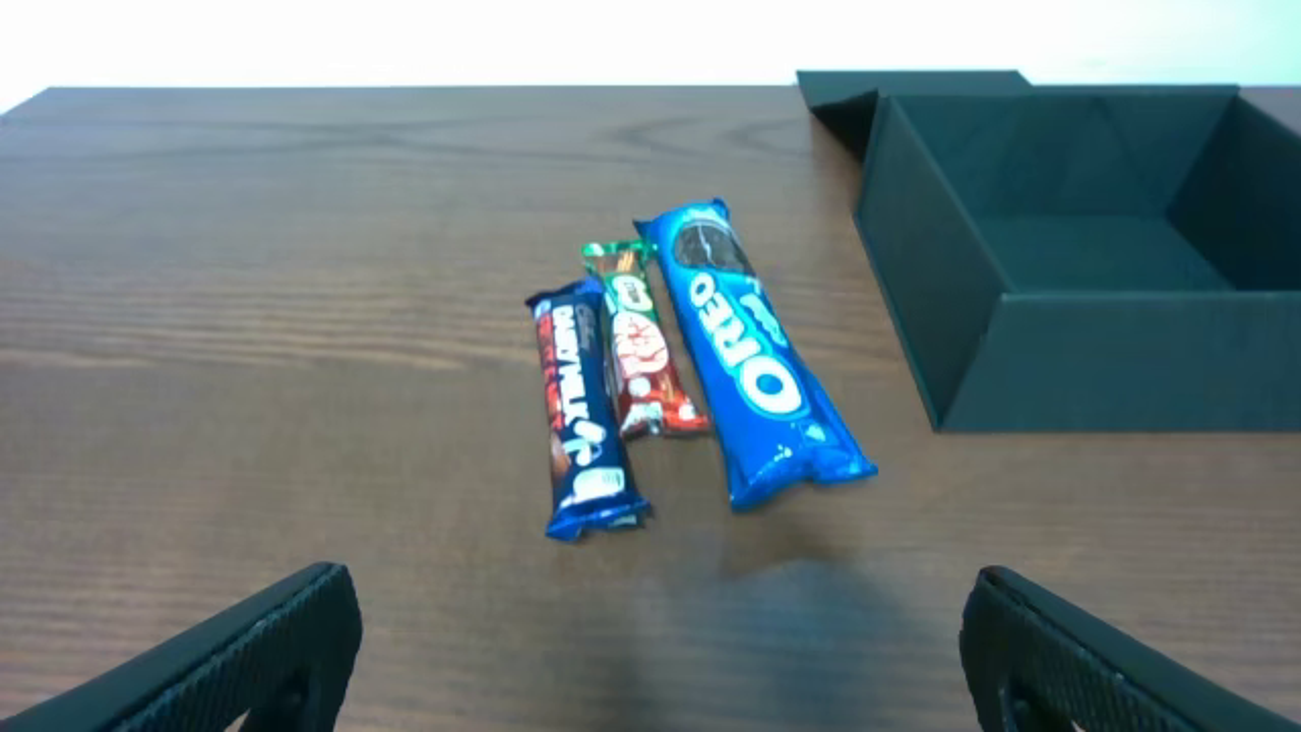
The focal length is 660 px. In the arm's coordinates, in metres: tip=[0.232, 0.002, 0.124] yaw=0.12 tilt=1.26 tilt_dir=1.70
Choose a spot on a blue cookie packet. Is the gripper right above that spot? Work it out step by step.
Blue cookie packet: pixel (787, 444)
Spot straight below the gripper: below the picture
Offset right in the picture ≈ 0.050 m
Offset up in the picture ≈ 0.116 m
Picture right, in the arm's axes = (cos(yaw), sin(yaw)) = (cos(0.12), sin(0.12)) = (0.993, 0.120)
Picture up, in the arm's axes = (-sin(yaw), cos(yaw)) = (-0.120, 0.993)
Move = offset right × picture right + offset up × picture up = 0.050 × (0.993, 0.120) + 0.116 × (-0.120, 0.993) = (0.036, 0.121) m
New position = tip + move = (0.232, 0.002) + (0.036, 0.121) = (0.268, 0.123) m
Distance to move = √(0.036² + 0.121²) = 0.126 m
Lined up (within 0.02 m)? 0.126 ≥ 0.02, so no
